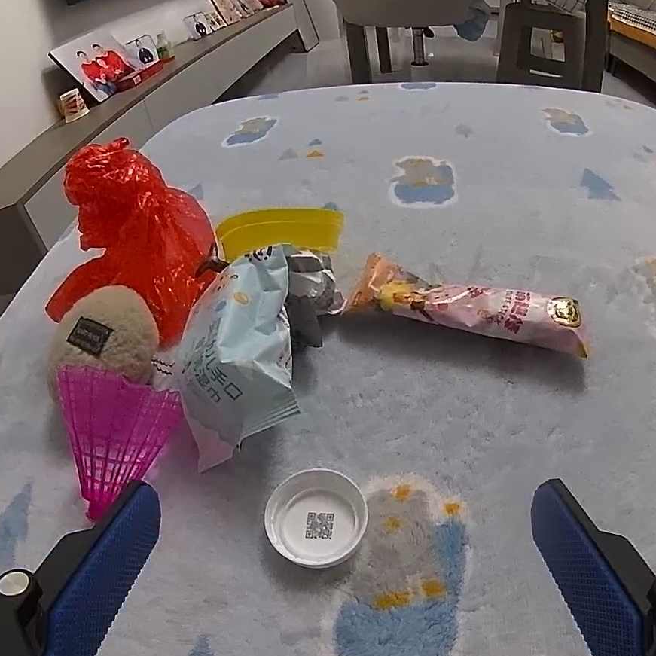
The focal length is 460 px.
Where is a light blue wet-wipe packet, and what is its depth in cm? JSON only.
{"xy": [232, 355], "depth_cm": 17.6}
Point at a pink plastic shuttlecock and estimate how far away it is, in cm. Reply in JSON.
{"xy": [119, 423], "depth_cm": 17.3}
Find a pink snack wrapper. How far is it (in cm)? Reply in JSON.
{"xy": [508, 314], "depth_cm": 21.4}
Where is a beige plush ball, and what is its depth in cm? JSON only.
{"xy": [107, 331], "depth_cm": 21.2}
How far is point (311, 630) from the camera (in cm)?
15.4
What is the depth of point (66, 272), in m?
0.333
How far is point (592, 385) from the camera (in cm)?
20.7
